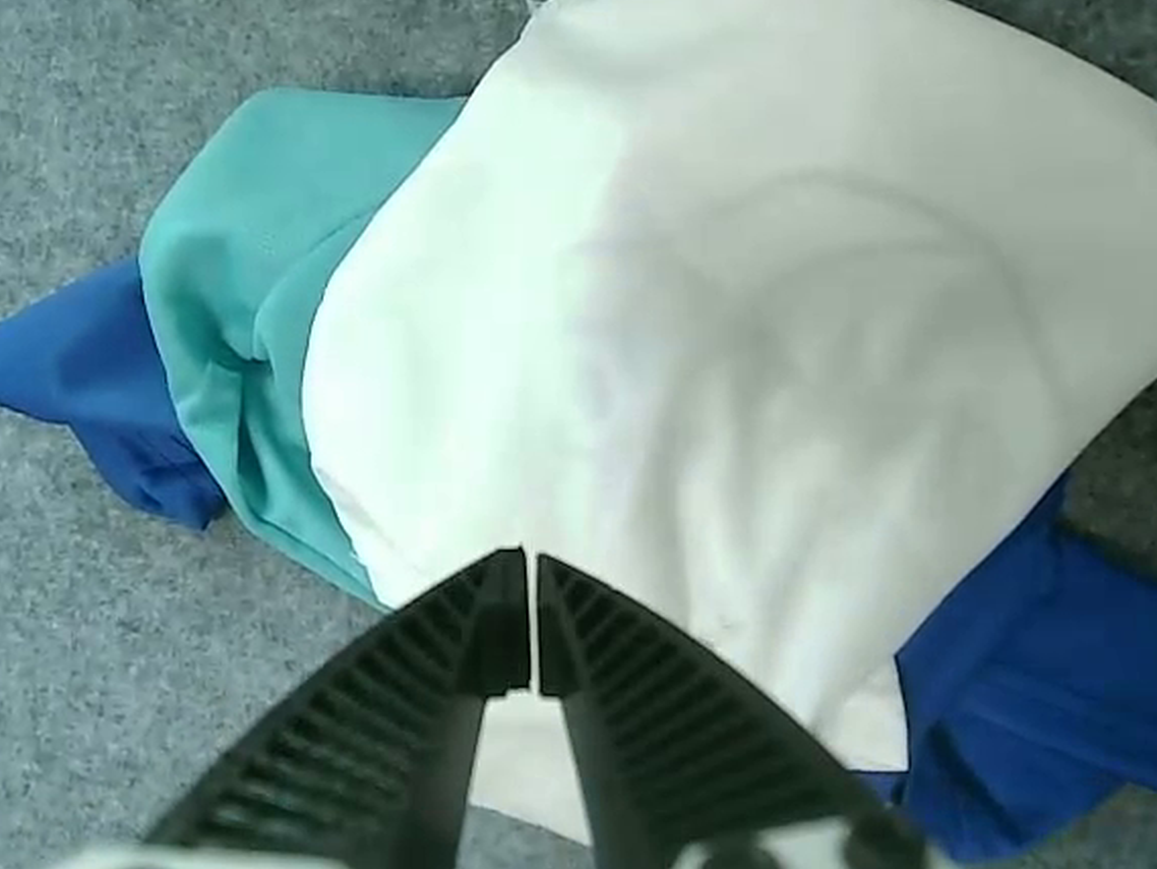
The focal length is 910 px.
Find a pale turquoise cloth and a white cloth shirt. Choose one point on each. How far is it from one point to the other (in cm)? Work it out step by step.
Pale turquoise cloth: pixel (247, 241), depth: about 22.2 cm
White cloth shirt: pixel (783, 261), depth: about 19.7 cm
Offset in the image plane: about 12.4 cm
Depth offset = 22.2 - 19.7 = 2.5 cm
Distance = sqrt(offset in the image plane^2 + depth offset^2) = sqrt(12.4^2 + 2.5^2) = 12.6 cm
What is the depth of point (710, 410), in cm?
19.8
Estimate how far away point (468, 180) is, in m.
0.208
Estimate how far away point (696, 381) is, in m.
0.195
